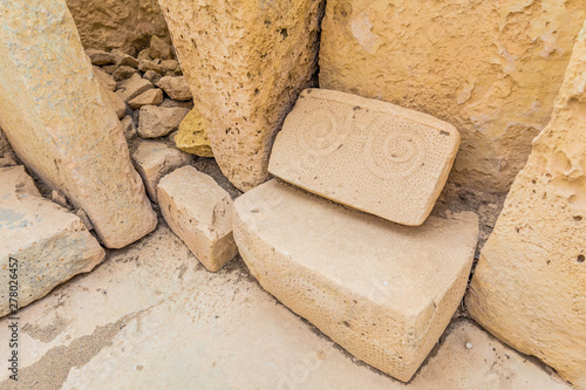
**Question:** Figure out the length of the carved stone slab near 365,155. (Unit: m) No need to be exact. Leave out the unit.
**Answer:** 0.6

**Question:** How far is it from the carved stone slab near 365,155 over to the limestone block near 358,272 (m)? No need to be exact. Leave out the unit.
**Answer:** 0.5

